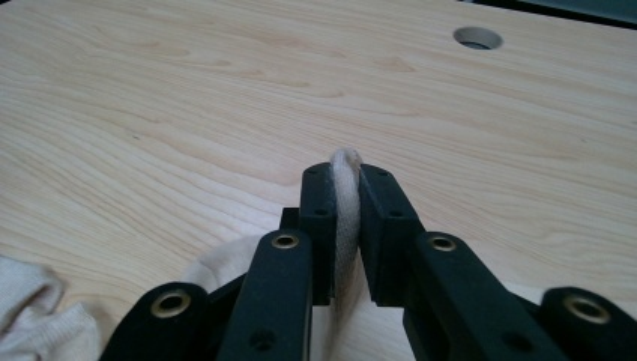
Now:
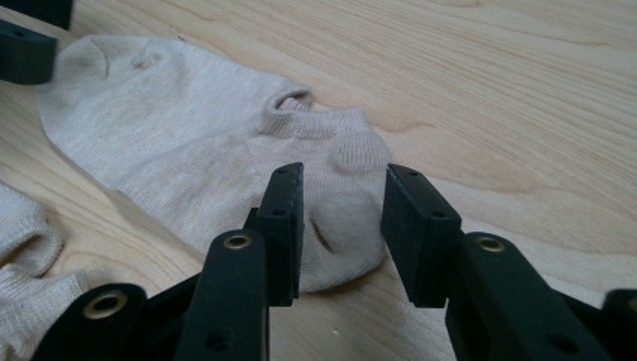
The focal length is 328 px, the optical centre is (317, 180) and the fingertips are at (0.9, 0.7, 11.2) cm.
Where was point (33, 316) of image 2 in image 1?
[55, 333]
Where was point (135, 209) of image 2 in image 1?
[114, 260]
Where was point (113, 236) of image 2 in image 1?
[101, 281]
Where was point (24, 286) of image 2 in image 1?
[40, 320]
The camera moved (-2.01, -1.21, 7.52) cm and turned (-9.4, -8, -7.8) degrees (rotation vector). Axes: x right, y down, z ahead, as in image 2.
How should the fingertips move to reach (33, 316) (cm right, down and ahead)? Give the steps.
Same point in image 1: (55, 333)
Lens distortion: small
Without the rotation = (55, 333) rotated by (9.4, 8, 7.8) degrees = (121, 233)
Disparity in x = 121 - 33 = 88 px
Pixels from centre = 121 - 317 = -196 px
Depth = (focal length · move right - pixels from centre · move ahead) / disparity = (328 · (-2.01) - (-196) · 7.52) / 88 = (-659.28 - (-1473.92)) / 88 = 814.64 / 88 = 9.3 cm
Right of the camera = (x - centre x) · depth / focal length = (33 - 317) · 9.3 / 328 = -8.1 cm
Down from the camera = (y - centre y) · depth / focal length = (316 - 180) · 9.3 / 328 = 3.9 cm
Offset = (right, down, depth) - fingertips = (-8.1, 3.9, 9.3) - (0.9, 0.7, 11.2) = (-9.0, 3.2, -1.9) cm
Would the fingertips close on that exact spot? no
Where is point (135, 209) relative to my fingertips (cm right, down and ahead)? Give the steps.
Same point in image 1: (114, 260)
Lens distortion: small
Without the rotation = (114, 260) rotated by (9.4, 8, 7.8) degrees = (171, 179)
Disparity in x = 171 - 135 = 36 px
Pixels from centre = 171 - 317 = -146 px
Depth = (focal length · move right - pixels from centre · move ahead) / disparity = (328 · (-2.01) - (-146) · 7.52) / 36 = (-659.28 - (-1097.92)) / 36 = 438.64 / 36 = 12.2 cm
Right of the camera = (x - centre x) · depth / focal length = (135 - 317) · 12.2 / 328 = -6.8 cm
Down from the camera = (y - centre y) · depth / focal length = (209 - 180) · 12.2 / 328 = 1.1 cm
Offset = (right, down, depth) - fingertips = (-6.8, 1.1, 12.2) - (0.9, 0.7, 11.2) = (-7.7, 0.4, 1.0) cm
Would the fingertips close on that exact spot? no
